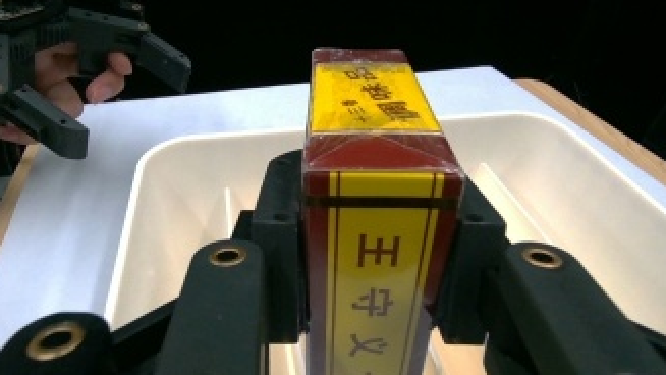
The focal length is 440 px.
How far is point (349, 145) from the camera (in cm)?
7.8
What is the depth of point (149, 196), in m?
0.21
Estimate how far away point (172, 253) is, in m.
0.23
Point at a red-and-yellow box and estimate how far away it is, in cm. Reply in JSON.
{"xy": [383, 172], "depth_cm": 7.2}
